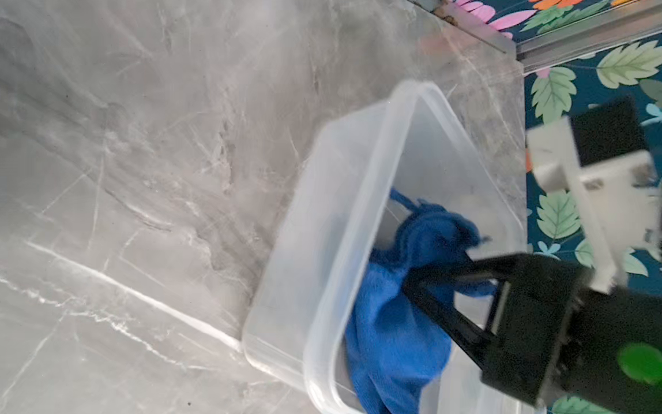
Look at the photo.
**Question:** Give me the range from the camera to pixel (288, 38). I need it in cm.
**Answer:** 25.3 cm

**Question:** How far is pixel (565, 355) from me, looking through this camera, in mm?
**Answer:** 187 mm

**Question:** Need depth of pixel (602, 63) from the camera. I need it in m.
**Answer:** 0.566 m

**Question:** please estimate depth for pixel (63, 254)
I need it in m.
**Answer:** 0.145 m

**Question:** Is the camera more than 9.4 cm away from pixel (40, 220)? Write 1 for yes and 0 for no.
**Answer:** 1

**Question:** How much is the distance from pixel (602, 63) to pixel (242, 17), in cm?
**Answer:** 50.9 cm

